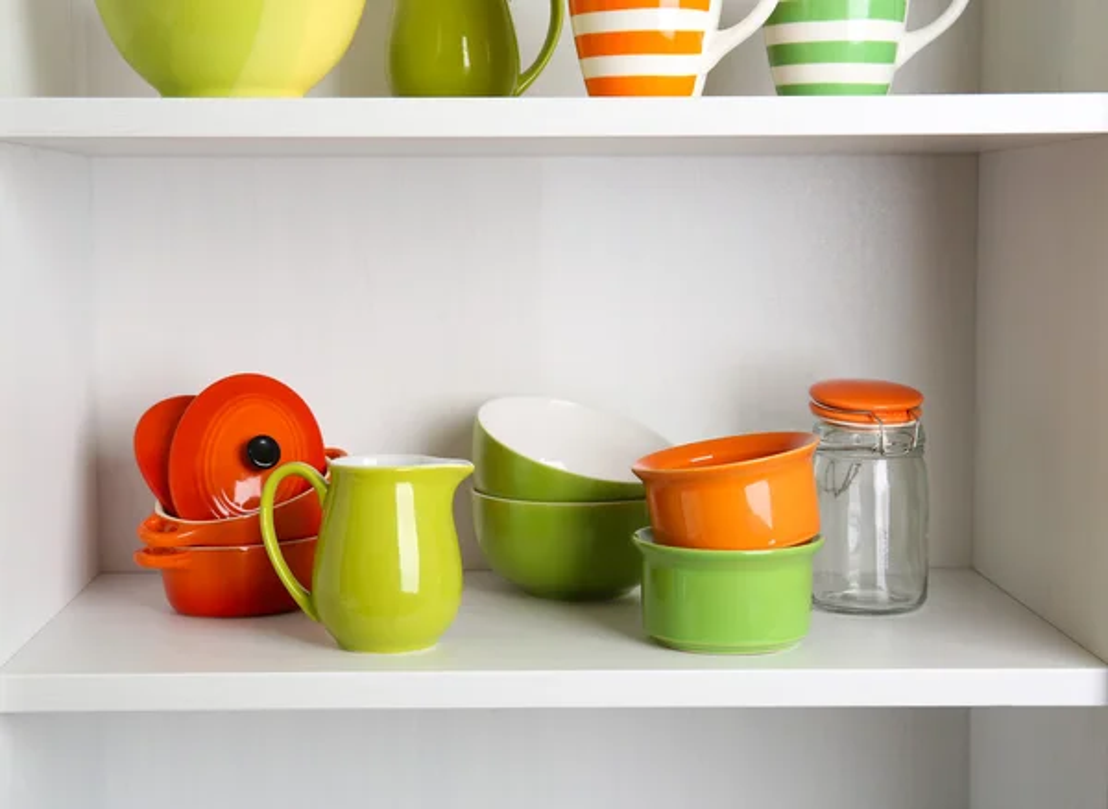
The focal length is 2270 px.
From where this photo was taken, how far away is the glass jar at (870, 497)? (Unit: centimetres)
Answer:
About 151.7 cm
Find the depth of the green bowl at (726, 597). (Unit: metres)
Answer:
About 1.359 m
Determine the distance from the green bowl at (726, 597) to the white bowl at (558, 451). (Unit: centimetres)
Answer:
About 23.3 cm
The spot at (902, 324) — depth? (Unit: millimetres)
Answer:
About 1596 mm
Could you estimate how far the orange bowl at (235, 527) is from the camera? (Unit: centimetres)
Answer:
About 143.8 cm
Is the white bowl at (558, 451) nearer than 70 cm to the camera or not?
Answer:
No
